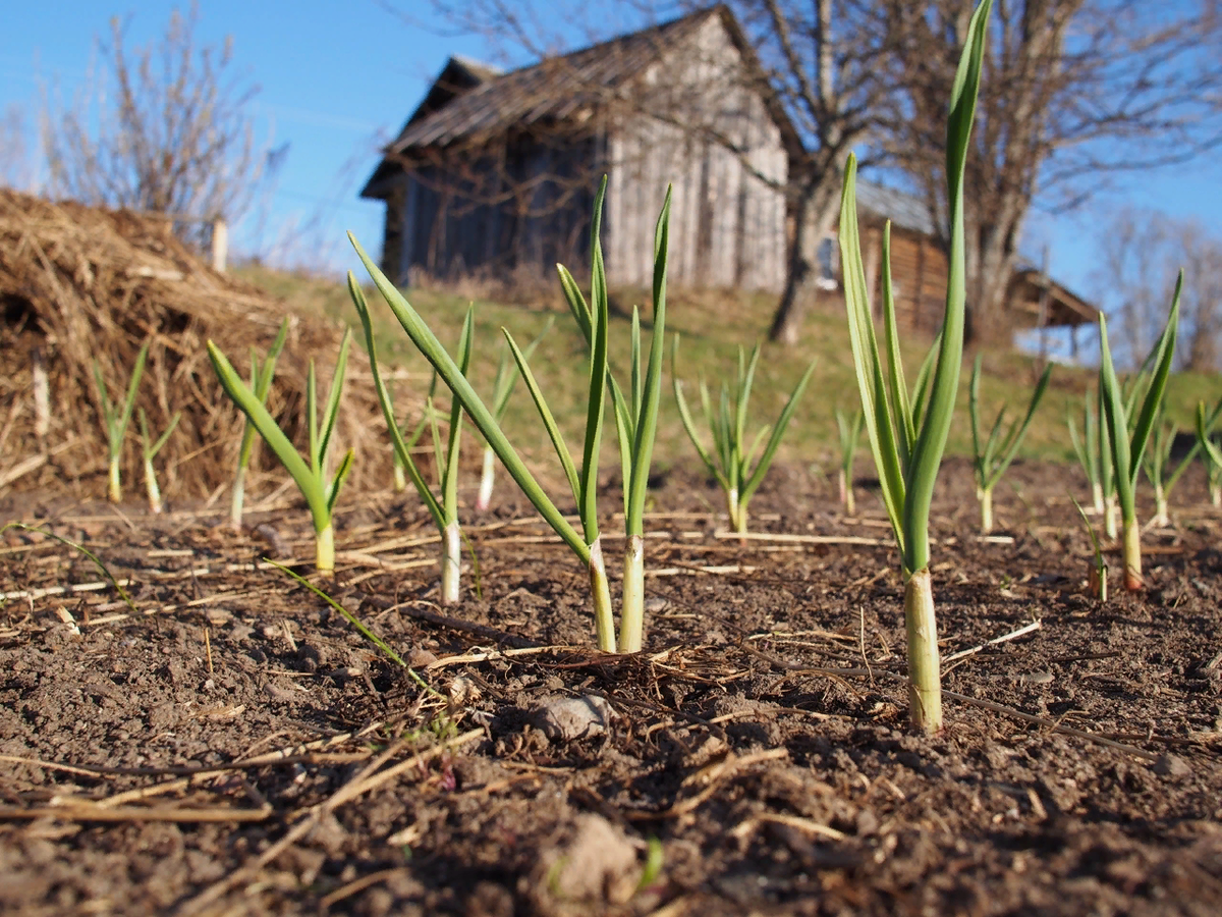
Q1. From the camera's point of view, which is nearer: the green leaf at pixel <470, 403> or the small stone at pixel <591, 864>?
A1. Should be the small stone.

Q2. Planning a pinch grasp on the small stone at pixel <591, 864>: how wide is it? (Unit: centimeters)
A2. The small stone at pixel <591, 864>: about 3cm.

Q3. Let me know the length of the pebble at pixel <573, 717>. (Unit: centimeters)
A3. 3cm end to end.

